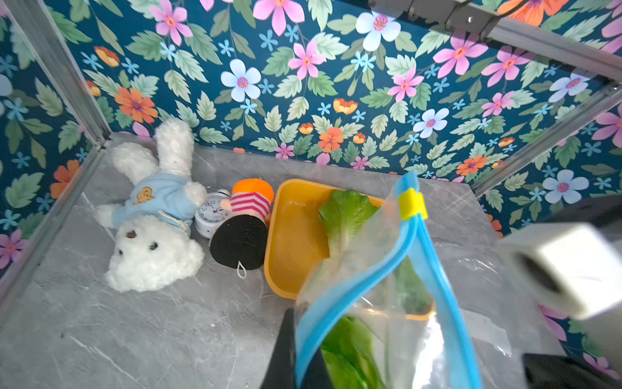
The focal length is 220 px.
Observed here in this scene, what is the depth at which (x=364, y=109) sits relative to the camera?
1.801 ft

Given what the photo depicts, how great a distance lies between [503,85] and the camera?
0.51 metres

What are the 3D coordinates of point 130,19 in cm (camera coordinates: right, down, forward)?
(-30.7, -29.9, 39.2)

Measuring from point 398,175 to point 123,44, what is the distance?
0.76m

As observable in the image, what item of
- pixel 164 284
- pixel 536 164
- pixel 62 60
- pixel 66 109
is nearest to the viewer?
pixel 164 284

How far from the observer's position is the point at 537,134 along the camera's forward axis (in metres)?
0.62

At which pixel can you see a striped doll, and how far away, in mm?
(246, 228), 396 mm

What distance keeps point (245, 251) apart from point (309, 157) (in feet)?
1.19

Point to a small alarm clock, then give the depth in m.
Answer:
(210,215), 0.450 m

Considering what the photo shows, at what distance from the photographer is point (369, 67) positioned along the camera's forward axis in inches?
18.55

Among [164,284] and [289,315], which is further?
[164,284]

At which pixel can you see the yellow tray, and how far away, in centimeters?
(290, 235), 50.6 centimeters

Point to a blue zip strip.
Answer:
[353,286]

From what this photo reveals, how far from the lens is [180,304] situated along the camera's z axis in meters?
0.39

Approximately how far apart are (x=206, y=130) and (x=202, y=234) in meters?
0.27

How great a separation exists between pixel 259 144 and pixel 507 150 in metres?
0.76

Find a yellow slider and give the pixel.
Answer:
[411, 203]

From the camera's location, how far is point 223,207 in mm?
437

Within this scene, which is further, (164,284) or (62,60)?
(62,60)

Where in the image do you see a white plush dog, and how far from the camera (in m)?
[151,243], 0.343 m

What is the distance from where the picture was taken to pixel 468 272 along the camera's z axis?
569 millimetres

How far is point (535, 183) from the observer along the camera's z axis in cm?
63.3

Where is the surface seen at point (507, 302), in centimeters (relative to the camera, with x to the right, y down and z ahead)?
(52.4, 25.3, 54.7)
